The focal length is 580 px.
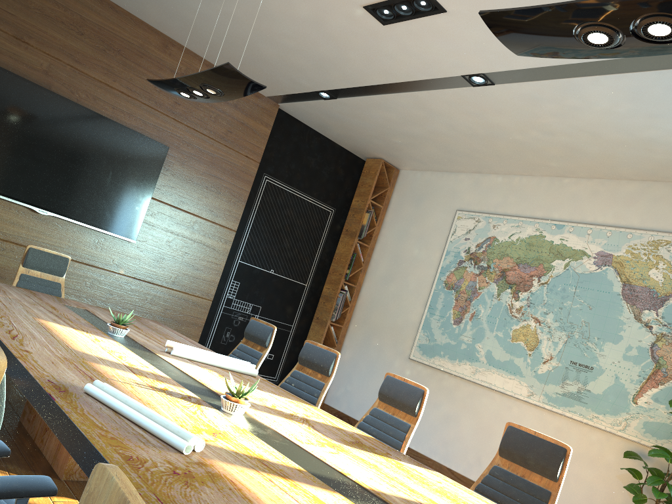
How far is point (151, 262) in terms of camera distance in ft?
22.2

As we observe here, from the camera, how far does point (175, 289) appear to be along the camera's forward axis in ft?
23.1

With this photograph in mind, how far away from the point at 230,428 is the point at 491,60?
12.1ft

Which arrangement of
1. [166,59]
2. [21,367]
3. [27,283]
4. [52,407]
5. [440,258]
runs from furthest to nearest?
[440,258] > [166,59] > [27,283] > [21,367] > [52,407]

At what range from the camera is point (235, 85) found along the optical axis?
3682 mm

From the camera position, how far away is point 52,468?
342 cm

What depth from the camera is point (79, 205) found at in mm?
6076

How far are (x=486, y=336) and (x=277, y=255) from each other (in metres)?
3.02

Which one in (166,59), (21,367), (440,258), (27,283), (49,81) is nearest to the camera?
(21,367)

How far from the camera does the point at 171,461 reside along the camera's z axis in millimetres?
1807

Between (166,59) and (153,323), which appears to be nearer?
(153,323)

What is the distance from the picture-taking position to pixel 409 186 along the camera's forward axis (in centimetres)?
844

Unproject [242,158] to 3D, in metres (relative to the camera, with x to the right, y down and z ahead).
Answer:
(-1.18, -1.51, 7.31)

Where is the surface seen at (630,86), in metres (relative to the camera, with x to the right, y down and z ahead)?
(2.23, -1.45, 4.39)

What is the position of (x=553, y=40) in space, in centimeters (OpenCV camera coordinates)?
(77, -84, 205)

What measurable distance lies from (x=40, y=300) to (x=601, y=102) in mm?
4666

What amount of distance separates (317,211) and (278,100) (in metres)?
1.71

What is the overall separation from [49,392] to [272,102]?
600 cm

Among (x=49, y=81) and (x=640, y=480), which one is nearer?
(x=640, y=480)

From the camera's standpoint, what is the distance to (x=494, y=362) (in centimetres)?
670

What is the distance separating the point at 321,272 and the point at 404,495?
642cm

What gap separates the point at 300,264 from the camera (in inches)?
328

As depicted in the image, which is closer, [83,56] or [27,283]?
[27,283]
